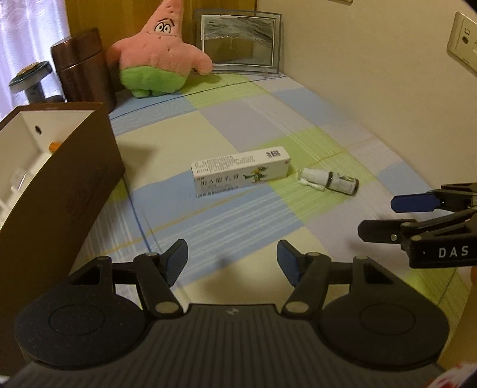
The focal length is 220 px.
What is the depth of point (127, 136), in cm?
35.5
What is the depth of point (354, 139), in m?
0.38
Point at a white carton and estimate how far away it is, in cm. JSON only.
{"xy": [241, 172], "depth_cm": 26.8}
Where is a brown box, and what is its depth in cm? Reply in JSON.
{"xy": [60, 191], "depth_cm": 17.7}
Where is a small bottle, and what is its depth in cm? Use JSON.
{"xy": [331, 182], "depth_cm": 28.1}
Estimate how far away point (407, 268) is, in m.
0.22
